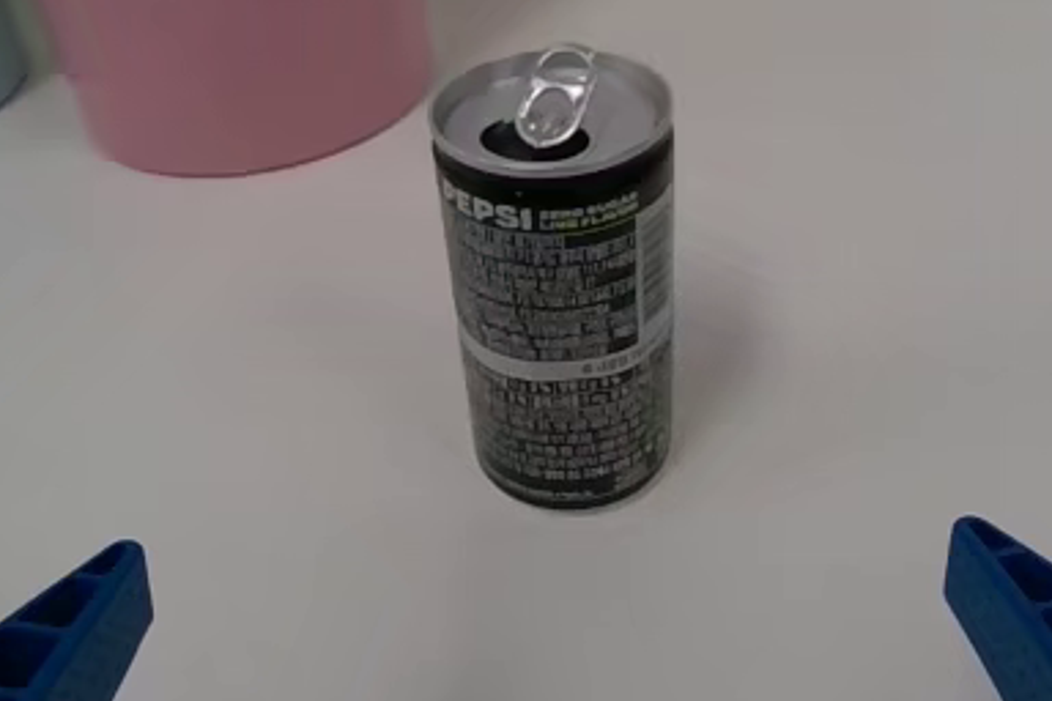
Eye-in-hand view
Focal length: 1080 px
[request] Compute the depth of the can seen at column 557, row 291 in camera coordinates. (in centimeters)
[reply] That's 22.5 cm.
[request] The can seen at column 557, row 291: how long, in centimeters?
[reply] Looks like 11.1 cm.
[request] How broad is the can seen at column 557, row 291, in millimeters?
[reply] 49 mm
